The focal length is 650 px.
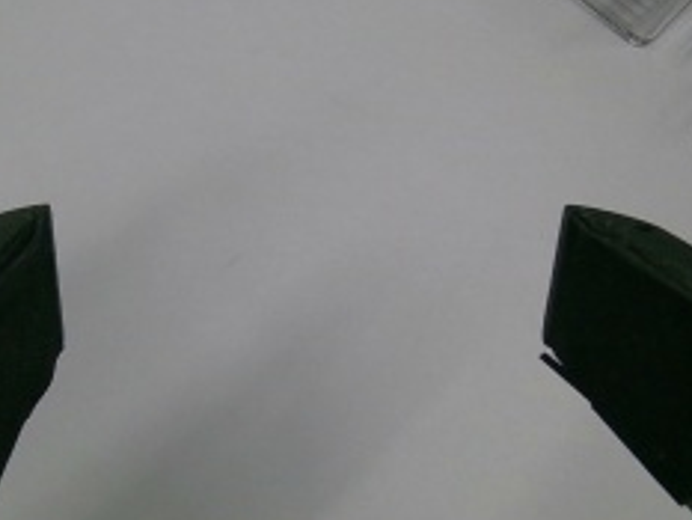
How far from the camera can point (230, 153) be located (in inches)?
8.41

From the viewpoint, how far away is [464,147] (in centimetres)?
24.6

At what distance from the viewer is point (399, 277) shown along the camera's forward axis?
0.692 feet

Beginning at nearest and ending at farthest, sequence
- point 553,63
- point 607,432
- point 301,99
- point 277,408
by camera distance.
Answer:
1. point 277,408
2. point 607,432
3. point 301,99
4. point 553,63

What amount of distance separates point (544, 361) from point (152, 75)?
0.162 metres

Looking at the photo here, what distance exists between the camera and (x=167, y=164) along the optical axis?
204 millimetres

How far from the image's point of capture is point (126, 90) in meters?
0.213

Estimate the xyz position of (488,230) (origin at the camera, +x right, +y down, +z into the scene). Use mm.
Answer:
(48, -10, 231)

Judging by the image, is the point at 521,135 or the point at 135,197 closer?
the point at 135,197

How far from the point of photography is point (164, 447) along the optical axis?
16.5cm

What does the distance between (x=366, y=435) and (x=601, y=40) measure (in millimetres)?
216

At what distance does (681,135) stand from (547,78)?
0.060 metres

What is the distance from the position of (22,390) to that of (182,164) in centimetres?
13.1

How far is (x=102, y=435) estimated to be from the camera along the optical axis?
0.530ft

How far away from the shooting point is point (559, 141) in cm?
26.2

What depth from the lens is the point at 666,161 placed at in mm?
274

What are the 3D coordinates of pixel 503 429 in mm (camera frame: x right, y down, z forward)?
(45, 50, 198)

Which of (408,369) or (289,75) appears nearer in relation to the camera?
(408,369)

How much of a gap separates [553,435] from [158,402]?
0.117 meters

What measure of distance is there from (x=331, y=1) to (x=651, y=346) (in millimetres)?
216

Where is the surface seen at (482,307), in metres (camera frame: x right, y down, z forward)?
(0.043, 0.015, 0.215)

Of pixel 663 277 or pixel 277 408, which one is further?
pixel 277 408

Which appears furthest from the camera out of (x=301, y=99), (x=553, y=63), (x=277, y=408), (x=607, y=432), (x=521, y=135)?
(x=553, y=63)
